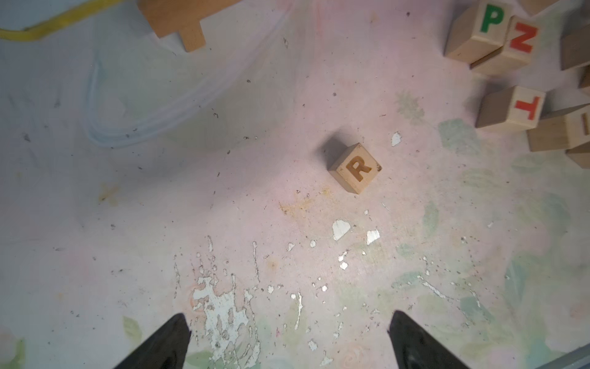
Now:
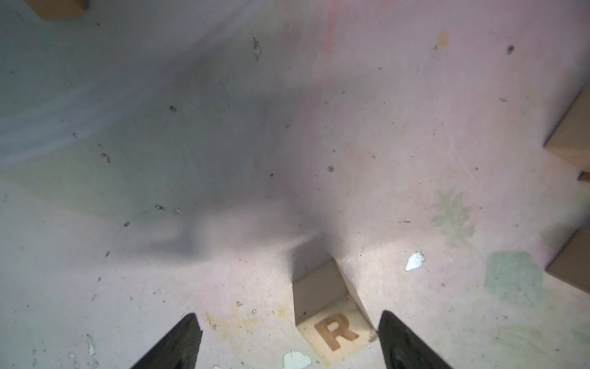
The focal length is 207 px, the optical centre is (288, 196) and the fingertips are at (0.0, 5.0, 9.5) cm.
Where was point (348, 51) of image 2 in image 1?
[329, 32]
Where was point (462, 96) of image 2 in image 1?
[392, 41]
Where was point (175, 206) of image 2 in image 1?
[254, 135]
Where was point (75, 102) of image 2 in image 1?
[200, 89]
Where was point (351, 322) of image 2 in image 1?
[365, 160]
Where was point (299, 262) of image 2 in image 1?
[329, 155]
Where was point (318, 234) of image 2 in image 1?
[335, 133]
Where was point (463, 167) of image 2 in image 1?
[405, 77]
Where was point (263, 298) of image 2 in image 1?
[311, 184]
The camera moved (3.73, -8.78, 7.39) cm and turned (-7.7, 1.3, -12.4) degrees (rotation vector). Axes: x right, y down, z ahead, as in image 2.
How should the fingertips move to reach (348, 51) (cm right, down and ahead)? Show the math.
Match in image 1: (329, 32)
Lens distortion: small, but non-square pixels can throw off triangulation
Depth ≈ 8.8 cm
Right of the camera ≈ 2.6 cm
Down from the camera ≈ -5.8 cm
From the fingertips = (right, down, depth) - fingertips = (2.6, -5.8, 8.8) - (0.0, 5.0, 9.5) = (2.6, -10.8, -0.7) cm
Would closing now pinch that exact spot? no
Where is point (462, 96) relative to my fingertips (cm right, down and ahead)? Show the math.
Match in image 1: (392, 41)
Lens distortion: small, but non-square pixels can throw off triangulation
Depth ≈ 9.4 cm
Right of the camera ≈ 7.9 cm
Down from the camera ≈ -4.3 cm
From the fingertips = (right, down, depth) - fingertips = (7.9, -4.3, 9.4) - (0.0, 5.0, 9.5) = (7.9, -9.3, -0.1) cm
Would closing now pinch that exact spot? no
